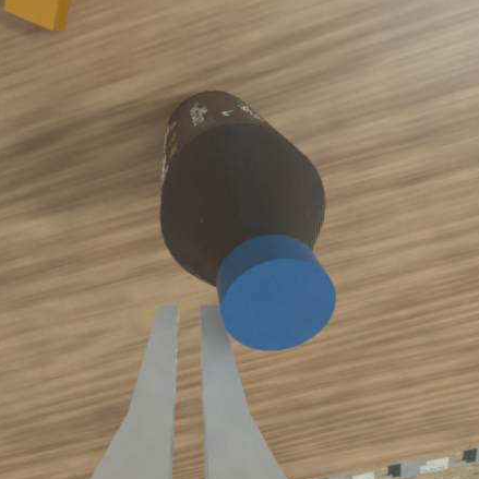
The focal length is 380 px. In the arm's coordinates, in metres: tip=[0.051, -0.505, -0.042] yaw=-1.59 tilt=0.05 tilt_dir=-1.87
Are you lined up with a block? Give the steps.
Block: at (40, 10)
Going straight down, the gripper lands at: (186, 270)
Error right in the picture ≈ -0.073 m
Error up in the picture ≈ 0.095 m
Picture right, in the arm's axes = (cos(yaw), sin(yaw)) = (cos(-1.59), sin(-1.59)) = (-0.019, -1.000)
Picture up, in the arm's axes = (-sin(yaw), cos(yaw)) = (1.000, -0.019)
Move = error right × picture right + error up × picture up = -0.073 × (-0.019, -1.000) + 0.095 × (1.000, -0.019) = (0.096, 0.071) m
Goal = tip + move = (0.051, -0.505) + (0.096, 0.071) = (0.147, -0.434) m
Distance to move = √(0.096² + 0.071²) = 0.119 m
Lined up (within 0.02 m)? 0.119 ≥ 0.02, so no
